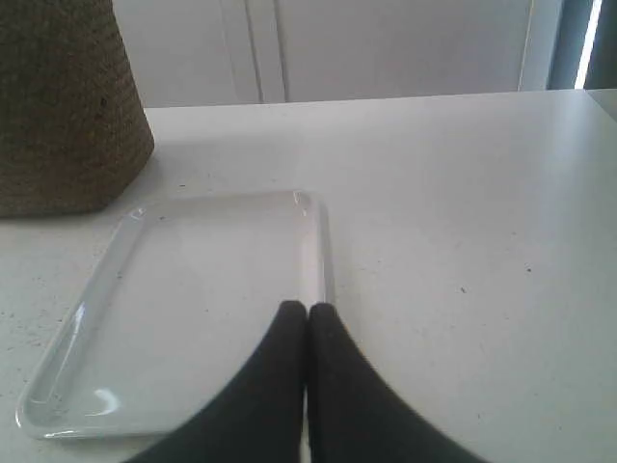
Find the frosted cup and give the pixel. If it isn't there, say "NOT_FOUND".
NOT_FOUND
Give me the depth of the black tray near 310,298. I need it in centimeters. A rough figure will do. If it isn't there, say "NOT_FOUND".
NOT_FOUND
From where this photo was taken, how far away is the surface at 413,332, in centimeters? A rough figure will do.
33
Depth to the surface at 201,373, please. I need it in centimeters. A rough figure will do.
32
